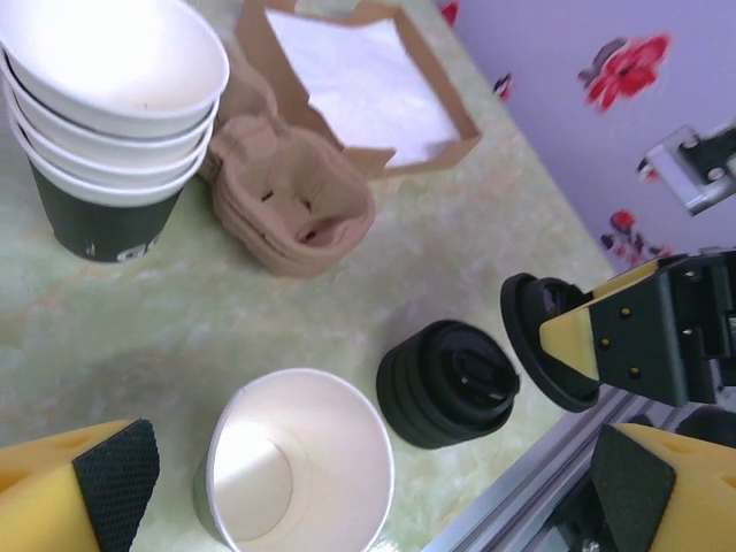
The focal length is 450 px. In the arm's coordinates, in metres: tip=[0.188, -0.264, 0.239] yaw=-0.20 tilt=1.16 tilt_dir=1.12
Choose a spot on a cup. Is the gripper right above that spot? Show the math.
Cup: at (294, 476)
Where the gripper would land: (184, 509)
Gap right in the image ≈ 0.064 m
Gap up in the image ≈ 0.023 m
Image right, in the arm's axes = (cos(yaw), sin(yaw)) = (cos(-0.20), sin(-0.20)) = (0.980, -0.199)
Image up, in the arm's axes = (-sin(yaw), cos(yaw)) = (0.199, 0.980)
Move = gap right × image right + gap up × image up = 0.064 × (0.980, -0.199) + 0.023 × (0.199, 0.980) = (0.067, 0.010) m
Goal = tip + move = (0.188, -0.264) + (0.067, 0.010) = (0.255, -0.254) m
Length of the move = √(0.067² + 0.010²) = 0.068 m
Lined up (within 0.02 m)? 0.068 ≥ 0.02, so no
